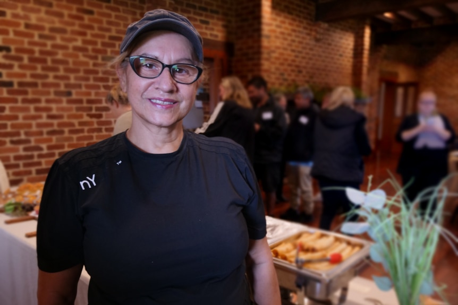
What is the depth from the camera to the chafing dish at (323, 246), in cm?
113.3
